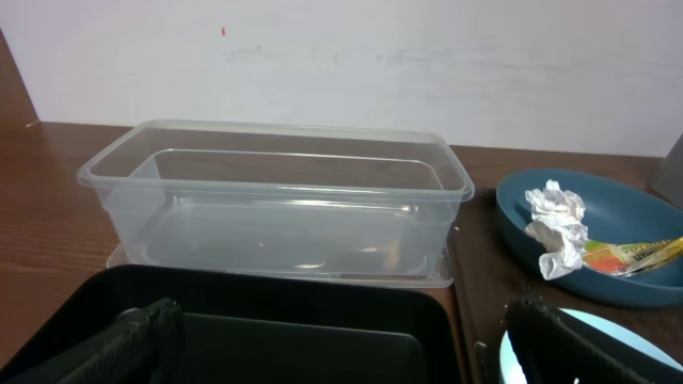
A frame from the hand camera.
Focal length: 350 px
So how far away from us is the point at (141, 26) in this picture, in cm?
54.2cm
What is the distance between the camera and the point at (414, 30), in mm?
531mm
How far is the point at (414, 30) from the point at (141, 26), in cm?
42.9cm
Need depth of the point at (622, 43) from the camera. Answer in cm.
52.8cm
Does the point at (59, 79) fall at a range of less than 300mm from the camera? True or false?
False
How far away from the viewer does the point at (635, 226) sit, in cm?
39.3cm
